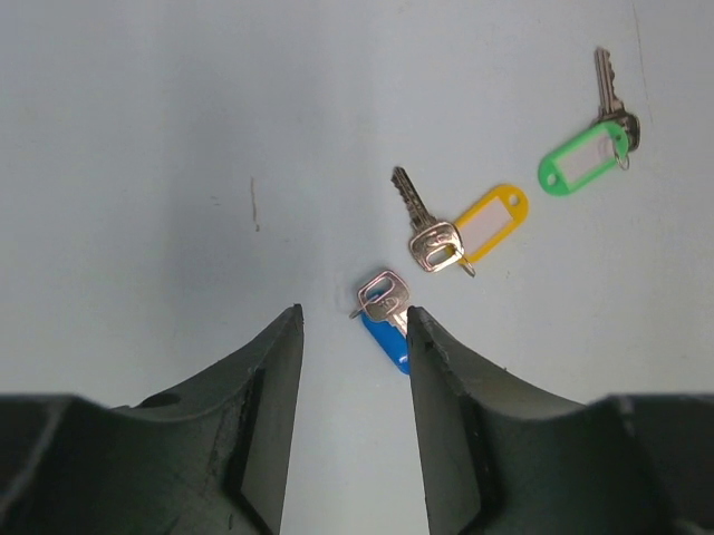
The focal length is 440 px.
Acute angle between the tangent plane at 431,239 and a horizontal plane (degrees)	3°
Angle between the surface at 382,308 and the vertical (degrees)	84°
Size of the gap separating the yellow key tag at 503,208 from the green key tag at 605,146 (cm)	0.9 cm
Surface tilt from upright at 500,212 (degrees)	89°
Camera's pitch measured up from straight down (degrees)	7°
